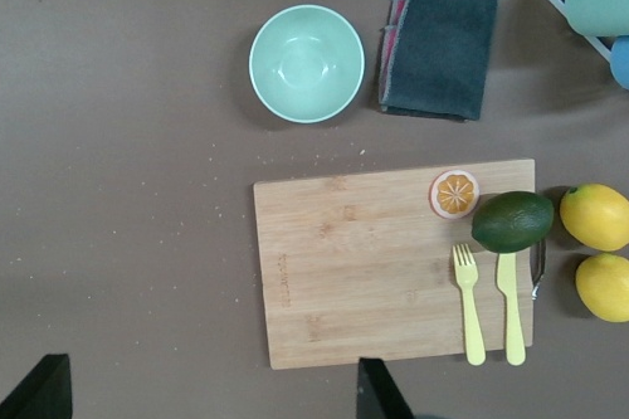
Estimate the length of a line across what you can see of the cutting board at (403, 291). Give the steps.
Physical size ≈ 23.6 cm
Edge pixels: (393, 171), (410, 358)
Size in pixels = √((410 - 393)² + (358 - 171)²) = 188 px
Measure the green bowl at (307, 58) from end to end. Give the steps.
Physical size ≈ 12.2 cm
Edge pixels: (306, 5), (306, 122)
Size in pixels = 122 - 5 = 117 px
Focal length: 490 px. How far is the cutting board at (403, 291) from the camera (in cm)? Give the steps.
Depth = focal length × physical size / size in pixels = 490 × 23.6 / 188 = 61.5 cm
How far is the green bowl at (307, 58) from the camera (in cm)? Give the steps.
Depth = focal length × physical size / size in pixels = 490 × 12.2 / 117 = 51.1 cm
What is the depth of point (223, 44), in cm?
55.7
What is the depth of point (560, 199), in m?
0.580
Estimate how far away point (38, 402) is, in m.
0.126
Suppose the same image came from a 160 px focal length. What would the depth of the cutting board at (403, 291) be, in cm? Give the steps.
Depth = focal length × physical size / size in pixels = 160 × 23.6 / 188 = 20.1 cm
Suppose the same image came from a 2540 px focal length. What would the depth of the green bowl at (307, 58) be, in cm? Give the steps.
Depth = focal length × physical size / size in pixels = 2540 × 12.2 / 117 = 264.9 cm
